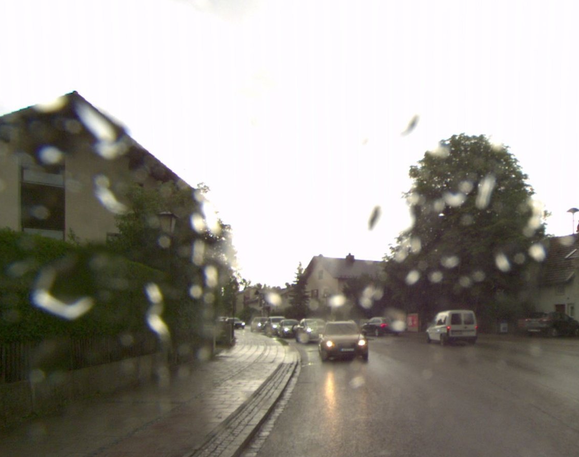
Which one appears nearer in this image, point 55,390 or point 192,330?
point 55,390

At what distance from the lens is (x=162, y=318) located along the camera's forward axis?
1297 cm

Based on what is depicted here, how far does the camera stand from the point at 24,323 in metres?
7.31

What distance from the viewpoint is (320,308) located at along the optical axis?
194ft

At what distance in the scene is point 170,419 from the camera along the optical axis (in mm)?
7378

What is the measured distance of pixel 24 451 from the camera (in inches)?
226

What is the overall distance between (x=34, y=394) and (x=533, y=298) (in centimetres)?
3289

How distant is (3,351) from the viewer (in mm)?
6828

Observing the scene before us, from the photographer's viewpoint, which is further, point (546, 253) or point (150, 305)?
point (546, 253)

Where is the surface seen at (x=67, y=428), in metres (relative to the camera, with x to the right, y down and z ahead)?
(-3.06, 2.85, 6.89)

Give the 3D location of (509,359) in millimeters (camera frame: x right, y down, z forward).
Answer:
(7770, 4486, 14893)

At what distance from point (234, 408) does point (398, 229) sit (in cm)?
3248

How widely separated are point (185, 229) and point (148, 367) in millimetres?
4104

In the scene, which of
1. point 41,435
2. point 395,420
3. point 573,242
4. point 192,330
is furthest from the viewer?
point 573,242

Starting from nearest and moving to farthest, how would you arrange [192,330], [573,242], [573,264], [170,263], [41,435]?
[41,435], [170,263], [192,330], [573,264], [573,242]

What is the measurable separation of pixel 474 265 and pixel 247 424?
27.1m

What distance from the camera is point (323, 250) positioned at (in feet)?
235

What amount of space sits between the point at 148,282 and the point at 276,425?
582cm

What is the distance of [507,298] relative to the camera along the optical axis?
29.2 meters

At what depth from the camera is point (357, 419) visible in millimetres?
7153

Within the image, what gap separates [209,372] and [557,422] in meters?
9.71

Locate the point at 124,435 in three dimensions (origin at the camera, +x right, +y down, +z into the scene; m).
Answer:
(-2.16, 2.78, 6.38)
